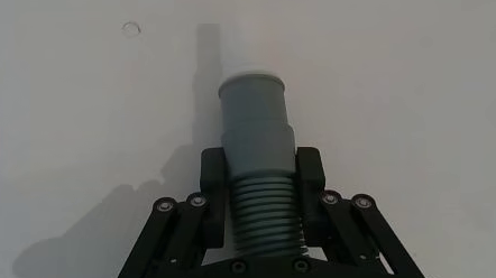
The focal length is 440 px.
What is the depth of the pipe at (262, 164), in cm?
16.2
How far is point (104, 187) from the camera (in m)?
0.166
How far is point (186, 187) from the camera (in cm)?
17.2
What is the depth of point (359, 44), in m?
0.216
